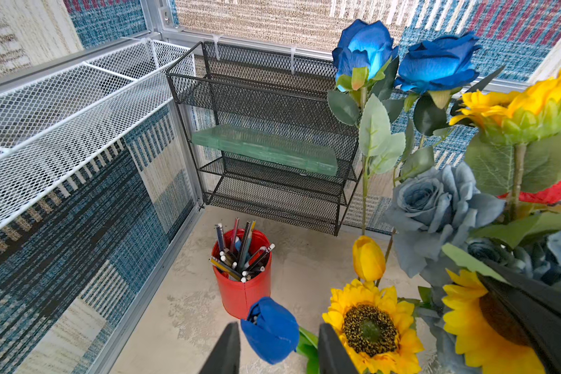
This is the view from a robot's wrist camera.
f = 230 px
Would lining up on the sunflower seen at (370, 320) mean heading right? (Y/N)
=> Y.
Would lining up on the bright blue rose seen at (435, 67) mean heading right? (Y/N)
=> Y.
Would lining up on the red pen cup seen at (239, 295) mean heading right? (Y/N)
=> N.
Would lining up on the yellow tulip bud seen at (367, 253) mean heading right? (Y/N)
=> Y.
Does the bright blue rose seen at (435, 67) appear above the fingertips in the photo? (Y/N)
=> Y.
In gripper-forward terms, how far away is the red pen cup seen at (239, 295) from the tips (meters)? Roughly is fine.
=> 0.23
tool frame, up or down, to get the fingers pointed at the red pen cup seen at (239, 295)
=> down
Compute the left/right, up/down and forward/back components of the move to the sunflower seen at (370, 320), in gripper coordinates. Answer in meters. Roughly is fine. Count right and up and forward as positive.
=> 0.09, -0.12, 0.10
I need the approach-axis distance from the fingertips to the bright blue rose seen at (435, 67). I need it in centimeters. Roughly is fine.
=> 17
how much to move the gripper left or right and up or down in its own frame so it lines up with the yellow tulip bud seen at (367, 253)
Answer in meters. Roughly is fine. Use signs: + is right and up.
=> 0.08, -0.06
